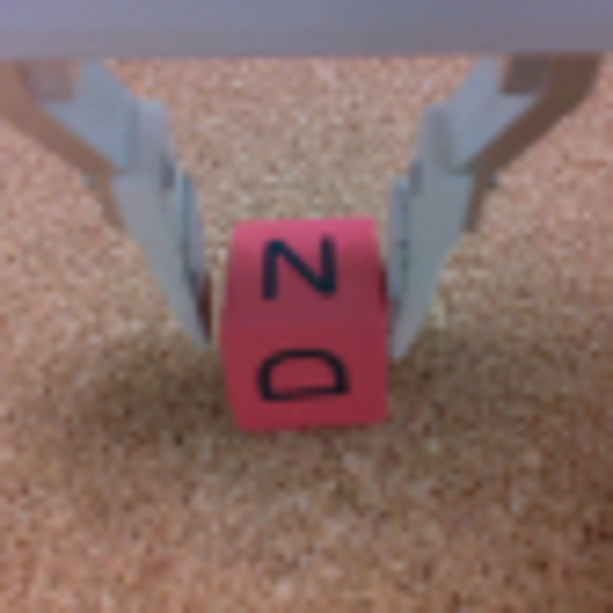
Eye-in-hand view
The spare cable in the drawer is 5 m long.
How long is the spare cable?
The spare cable is 5 m long.

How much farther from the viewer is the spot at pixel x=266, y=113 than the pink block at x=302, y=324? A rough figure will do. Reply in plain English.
By about 124 millimeters.

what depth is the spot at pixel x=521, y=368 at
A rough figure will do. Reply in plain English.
Looks like 189 millimeters.

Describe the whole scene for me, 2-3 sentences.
Two grey gripper fingers reach down on either side of a pinkish-red cube with dark letters on its faces. The cube is over a speckled brown, cork-like surface. Nothing else is in view apart from a pale grey strip along the top edge.

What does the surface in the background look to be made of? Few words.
Cork or something similar

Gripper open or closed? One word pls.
Open

